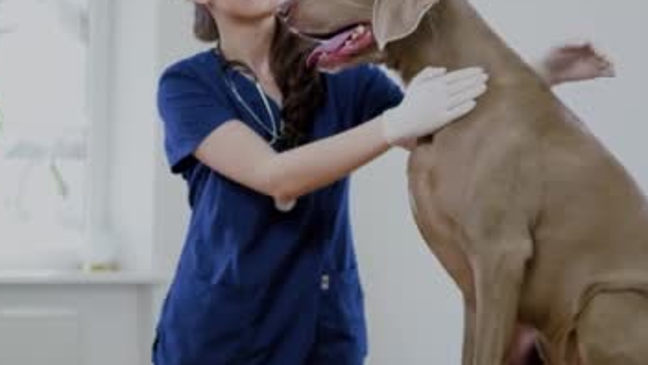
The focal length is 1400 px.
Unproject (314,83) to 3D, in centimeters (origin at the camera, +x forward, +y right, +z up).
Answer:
(220, -1, 15)

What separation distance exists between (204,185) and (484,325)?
0.74m

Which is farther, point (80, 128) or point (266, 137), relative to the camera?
point (80, 128)

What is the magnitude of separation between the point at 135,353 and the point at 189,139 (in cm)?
285

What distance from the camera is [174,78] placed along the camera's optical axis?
87.8 inches

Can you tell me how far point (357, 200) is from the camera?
5103 millimetres

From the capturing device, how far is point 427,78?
174cm

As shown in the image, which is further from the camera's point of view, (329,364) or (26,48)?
(26,48)

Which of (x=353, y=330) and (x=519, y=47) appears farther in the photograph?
(x=519, y=47)

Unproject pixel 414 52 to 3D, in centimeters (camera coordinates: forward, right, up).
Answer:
(179, 12, 17)

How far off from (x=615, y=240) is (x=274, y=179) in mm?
536

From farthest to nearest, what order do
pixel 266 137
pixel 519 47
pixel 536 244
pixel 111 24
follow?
pixel 111 24 > pixel 519 47 > pixel 266 137 > pixel 536 244

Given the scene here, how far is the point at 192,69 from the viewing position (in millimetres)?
2233

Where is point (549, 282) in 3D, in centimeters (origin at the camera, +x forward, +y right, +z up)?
(169, 27, -12)

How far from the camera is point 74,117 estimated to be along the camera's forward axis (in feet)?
16.9

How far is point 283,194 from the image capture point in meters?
2.03

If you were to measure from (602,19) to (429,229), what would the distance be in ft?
8.03

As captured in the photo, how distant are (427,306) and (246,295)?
2.64 metres

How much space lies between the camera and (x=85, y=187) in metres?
5.16

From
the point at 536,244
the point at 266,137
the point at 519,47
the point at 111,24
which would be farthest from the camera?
the point at 111,24

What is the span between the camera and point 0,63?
5.05 m

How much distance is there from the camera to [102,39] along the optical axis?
5158 mm

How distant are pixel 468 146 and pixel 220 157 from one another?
0.51 meters
